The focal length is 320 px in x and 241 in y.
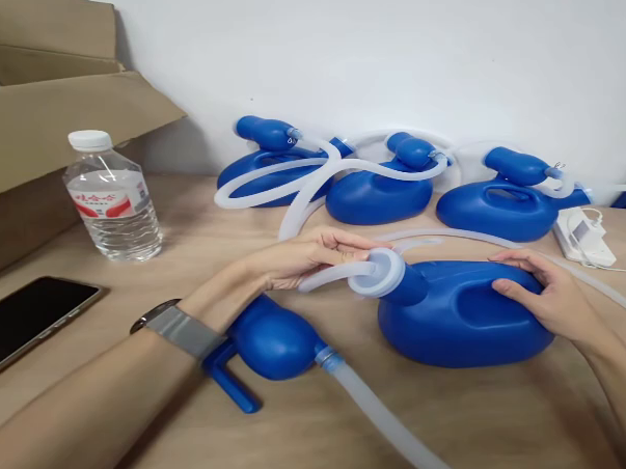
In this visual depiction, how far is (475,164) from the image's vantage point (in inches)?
25.24

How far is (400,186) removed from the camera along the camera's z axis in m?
0.540

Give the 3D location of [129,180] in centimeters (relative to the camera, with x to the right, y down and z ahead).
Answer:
(-20.2, -8.4, 40.0)

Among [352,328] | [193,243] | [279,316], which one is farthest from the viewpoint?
[193,243]

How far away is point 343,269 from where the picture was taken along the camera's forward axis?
33.2 cm

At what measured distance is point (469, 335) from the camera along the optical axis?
328mm

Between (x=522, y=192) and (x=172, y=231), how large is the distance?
1.921 ft

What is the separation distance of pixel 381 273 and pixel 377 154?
0.429m

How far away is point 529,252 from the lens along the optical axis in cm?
32.5

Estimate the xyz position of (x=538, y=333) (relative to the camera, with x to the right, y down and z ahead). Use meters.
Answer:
(0.239, 0.139, 0.336)

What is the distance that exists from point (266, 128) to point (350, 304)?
0.385 meters

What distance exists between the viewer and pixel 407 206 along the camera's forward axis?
578mm

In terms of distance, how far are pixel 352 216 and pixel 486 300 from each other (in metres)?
0.310

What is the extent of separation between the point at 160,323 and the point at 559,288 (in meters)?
0.368

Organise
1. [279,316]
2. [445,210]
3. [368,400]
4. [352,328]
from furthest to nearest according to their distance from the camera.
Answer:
1. [445,210]
2. [352,328]
3. [279,316]
4. [368,400]

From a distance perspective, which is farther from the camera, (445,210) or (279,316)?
(445,210)

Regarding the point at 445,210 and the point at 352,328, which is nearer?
the point at 352,328

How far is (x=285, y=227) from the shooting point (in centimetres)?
35.9

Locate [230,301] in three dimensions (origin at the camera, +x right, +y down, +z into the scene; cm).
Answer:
(-7.1, 7.7, 33.8)

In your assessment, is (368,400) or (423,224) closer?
(368,400)

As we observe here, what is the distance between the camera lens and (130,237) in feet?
1.502

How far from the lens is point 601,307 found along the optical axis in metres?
0.430

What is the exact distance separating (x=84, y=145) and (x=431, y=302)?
0.408 metres
